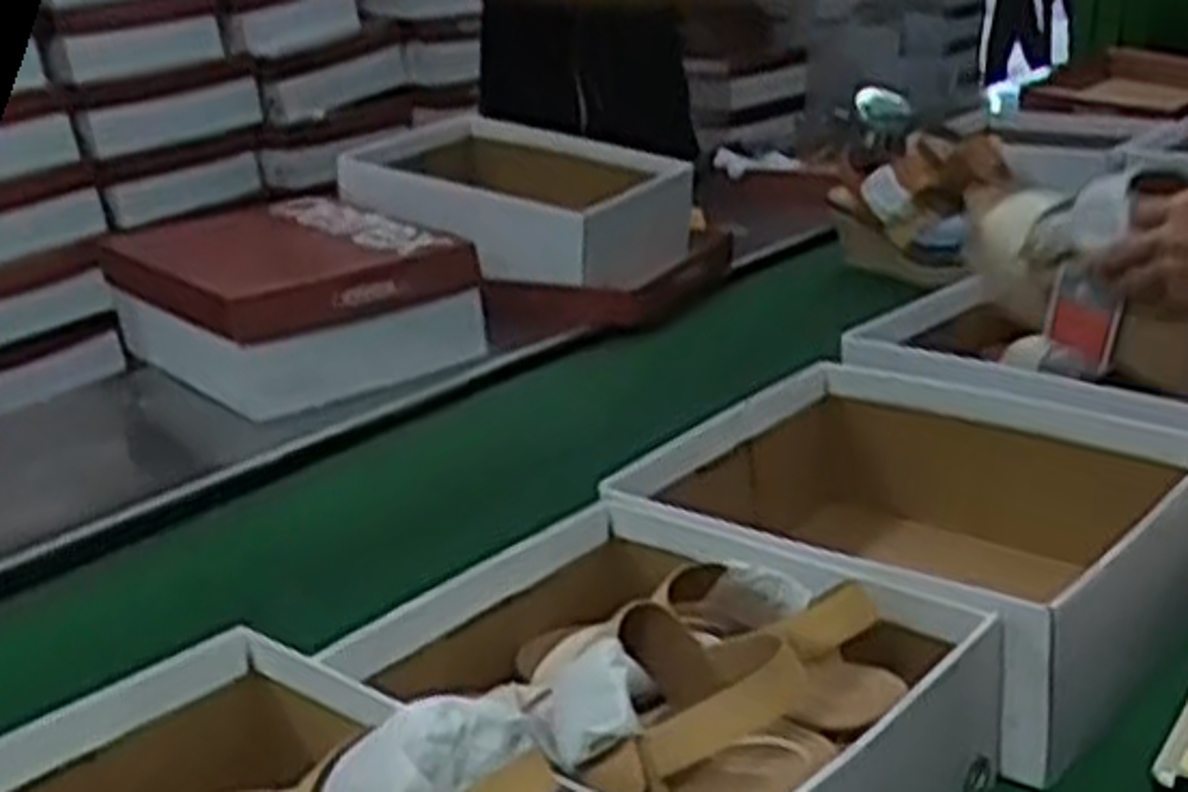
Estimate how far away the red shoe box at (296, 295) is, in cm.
142.9
